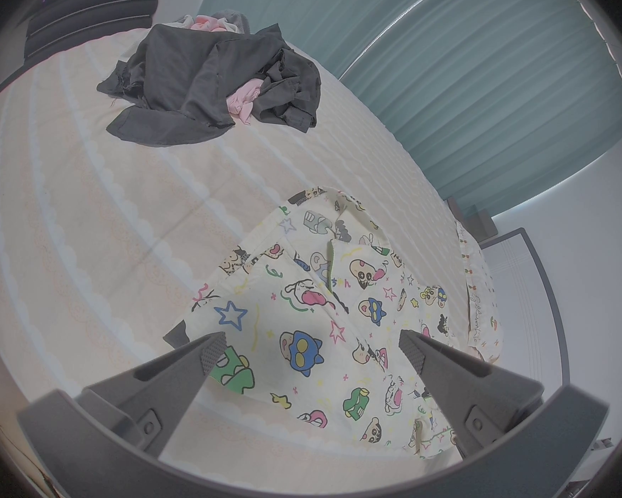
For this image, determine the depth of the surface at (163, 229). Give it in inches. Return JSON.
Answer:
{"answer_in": 6.0}
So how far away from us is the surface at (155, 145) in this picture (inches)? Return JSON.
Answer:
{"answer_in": 6.5}
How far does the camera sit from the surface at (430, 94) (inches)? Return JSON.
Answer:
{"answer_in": 33.4}
